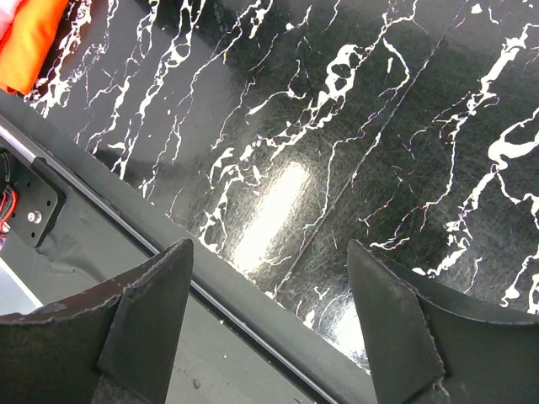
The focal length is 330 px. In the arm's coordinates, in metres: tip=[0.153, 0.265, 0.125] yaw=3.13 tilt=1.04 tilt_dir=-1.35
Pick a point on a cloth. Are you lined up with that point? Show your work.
Cloth: pixel (27, 41)
Where the gripper would land, going straight down: (325, 247)
Gap right in the image ≈ -0.314 m
Gap up in the image ≈ 0.225 m
Image right, in the arm's axes = (cos(yaw), sin(yaw)) = (cos(3.13), sin(3.13)) = (-1.000, 0.012)
Image up, in the arm's axes = (-sin(yaw), cos(yaw)) = (-0.012, -1.000)
Move = gap right * image right + gap up * image up = -0.314 * (-1.000, 0.012) + 0.225 * (-0.012, -1.000) = (0.311, -0.229) m
New position = tip + move = (0.153, 0.265) + (0.311, -0.229) = (0.464, 0.036) m
Distance to move = sqrt(0.311^2 + (-0.229)^2) = 0.386 m
Lined up (within 0.02 m)? 0.386 >= 0.02, so no
